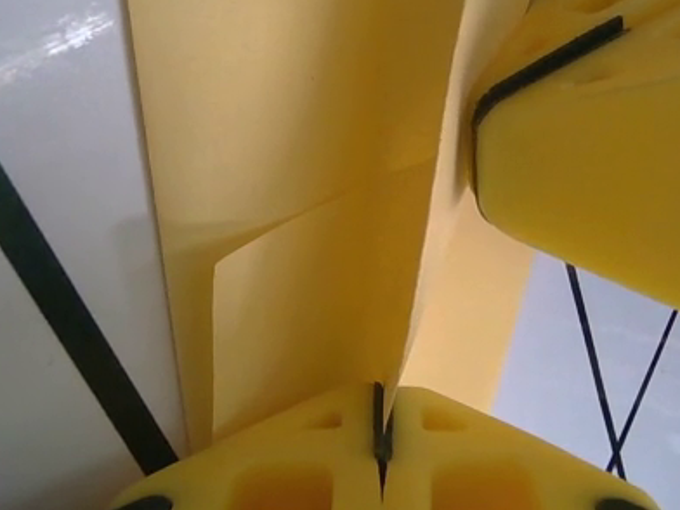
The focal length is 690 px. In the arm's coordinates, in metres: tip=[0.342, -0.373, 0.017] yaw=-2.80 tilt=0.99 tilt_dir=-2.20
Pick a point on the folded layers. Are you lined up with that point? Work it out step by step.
Folded layers: at (309, 11)
Where the gripper would land if lowered vertically: (349, 411)
Offset right in the picture ~ -0.009 m
Offset up in the picture ~ 0.055 m
Picture right, in the arm's axes = (cos(yaw), sin(yaw)) = (cos(-2.80), sin(-2.80)) = (-0.942, -0.335)
Picture up, in the arm's axes = (-sin(yaw), cos(yaw)) = (0.335, -0.942)
Move = offset right * picture right + offset up * picture up = -0.009 * (-0.942, -0.335) + 0.055 * (0.335, -0.942) = (0.027, -0.049) m
New position = tip + move = (0.342, -0.373) + (0.027, -0.049) = (0.369, -0.422) m
Distance to move = sqrt(0.027**2 + (-0.049)**2) = 0.056 m
Lined up (within 0.02 m)? 0.056 >= 0.02, so no
